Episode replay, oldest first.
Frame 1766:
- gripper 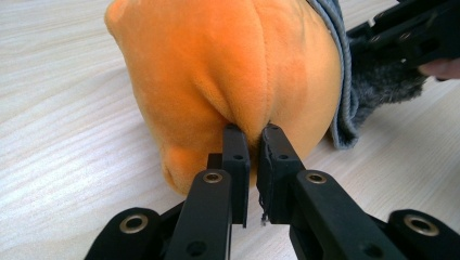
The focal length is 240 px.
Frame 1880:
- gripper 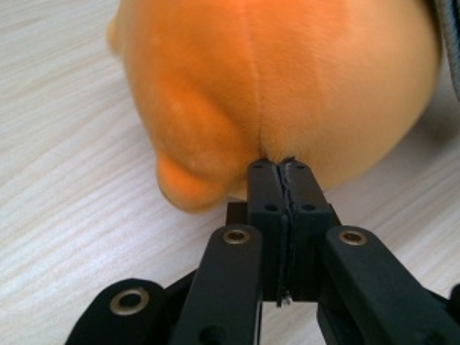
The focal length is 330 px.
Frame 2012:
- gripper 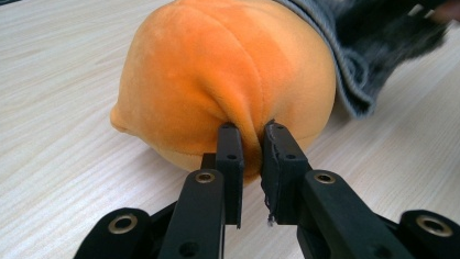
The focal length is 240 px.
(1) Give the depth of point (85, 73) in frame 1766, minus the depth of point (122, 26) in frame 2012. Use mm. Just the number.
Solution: -90
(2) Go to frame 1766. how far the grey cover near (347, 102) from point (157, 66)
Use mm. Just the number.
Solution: 140
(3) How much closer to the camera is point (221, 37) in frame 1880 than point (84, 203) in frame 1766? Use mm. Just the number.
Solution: 37
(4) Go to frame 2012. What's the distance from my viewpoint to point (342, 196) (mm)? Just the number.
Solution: 63
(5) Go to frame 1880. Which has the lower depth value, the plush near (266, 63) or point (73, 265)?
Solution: plush near (266, 63)
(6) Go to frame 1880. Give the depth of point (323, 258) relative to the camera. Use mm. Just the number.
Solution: 76
